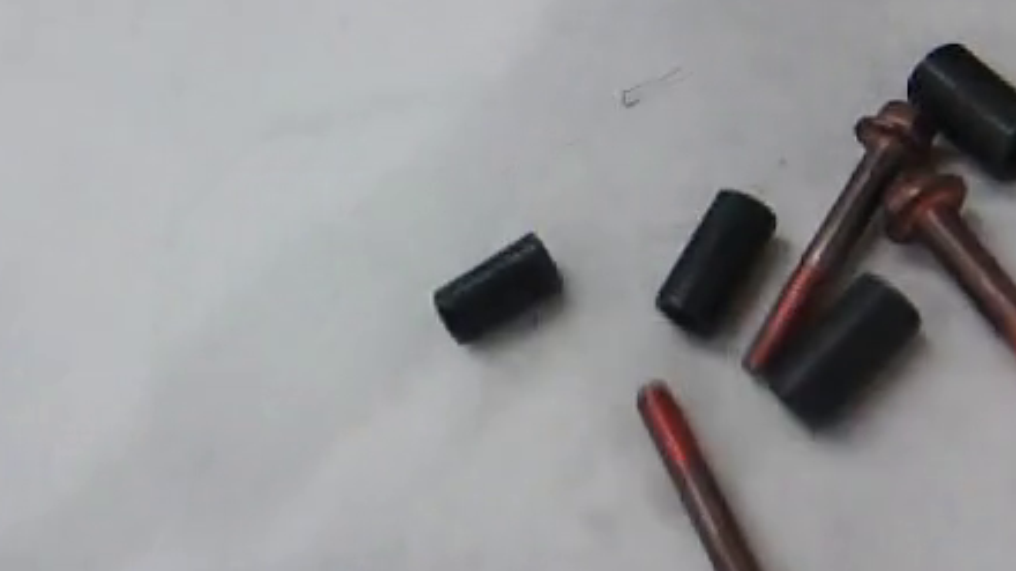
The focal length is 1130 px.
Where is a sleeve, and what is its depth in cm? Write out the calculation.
Position in the image: (497, 287)
Edge pixels: (445, 323), (552, 258)
Span in pixels = sqrt((552 - 445)^2 + (323 - 258)^2) = 125 px
Actual span ≈ 3.5 cm
Distance from the camera = focal length * actual span / span in pixels = 1130 * 3.5 / 125 = 31.6 cm
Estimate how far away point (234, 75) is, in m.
0.448
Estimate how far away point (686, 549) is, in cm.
27.3
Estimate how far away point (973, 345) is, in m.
0.260
